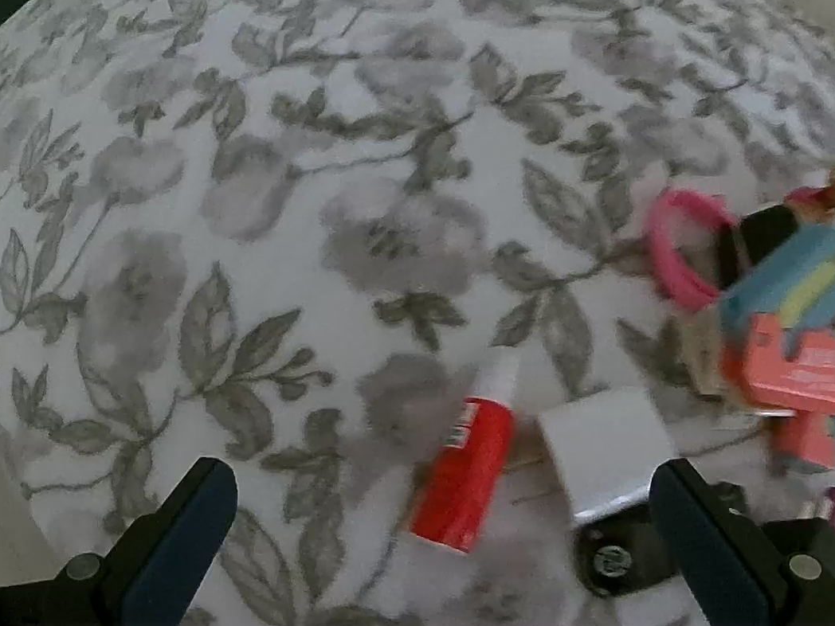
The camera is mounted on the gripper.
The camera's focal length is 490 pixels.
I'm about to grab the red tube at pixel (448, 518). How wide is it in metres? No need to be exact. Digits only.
0.02
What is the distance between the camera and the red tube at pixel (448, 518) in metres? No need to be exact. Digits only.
0.15
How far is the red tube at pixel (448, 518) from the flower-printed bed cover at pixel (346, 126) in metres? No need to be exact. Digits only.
0.19
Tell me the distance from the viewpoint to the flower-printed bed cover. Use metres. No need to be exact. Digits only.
0.23
